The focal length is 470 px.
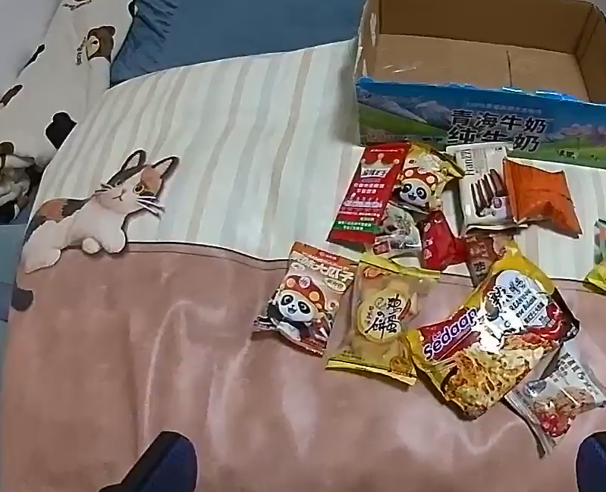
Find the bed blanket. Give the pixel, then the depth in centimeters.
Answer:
[139, 359], 44.1 centimeters

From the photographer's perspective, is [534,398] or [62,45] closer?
[534,398]

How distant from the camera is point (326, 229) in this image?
0.50m

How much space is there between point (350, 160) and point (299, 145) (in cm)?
6.8

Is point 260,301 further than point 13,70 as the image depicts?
No

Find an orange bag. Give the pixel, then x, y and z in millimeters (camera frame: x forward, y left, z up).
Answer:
(541, 193), at (430, -242, 58)

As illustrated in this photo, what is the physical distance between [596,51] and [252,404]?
0.62 m

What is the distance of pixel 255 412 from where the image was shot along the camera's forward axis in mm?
416

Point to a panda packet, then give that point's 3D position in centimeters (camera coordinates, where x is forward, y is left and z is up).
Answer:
(299, 306), at (44.4, 0.4, -5.8)

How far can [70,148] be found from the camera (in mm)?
644

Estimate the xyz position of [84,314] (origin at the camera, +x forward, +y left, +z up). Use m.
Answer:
(0.476, 0.247, -0.070)

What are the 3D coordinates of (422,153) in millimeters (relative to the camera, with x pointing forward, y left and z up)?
(497, -129, 105)

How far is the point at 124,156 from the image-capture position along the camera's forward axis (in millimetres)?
595

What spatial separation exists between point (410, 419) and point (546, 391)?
0.13 m

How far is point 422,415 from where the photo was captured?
39.3cm

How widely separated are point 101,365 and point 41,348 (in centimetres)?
9.4

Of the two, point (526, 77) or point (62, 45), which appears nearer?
point (526, 77)

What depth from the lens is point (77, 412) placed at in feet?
1.41

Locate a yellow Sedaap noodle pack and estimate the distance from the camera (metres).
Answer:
[488, 336], 0.391 metres

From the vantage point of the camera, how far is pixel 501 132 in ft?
1.55

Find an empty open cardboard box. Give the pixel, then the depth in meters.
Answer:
(496, 117), 0.457 meters

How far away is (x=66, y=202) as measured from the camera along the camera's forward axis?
0.57 m

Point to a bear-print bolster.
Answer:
(54, 86)
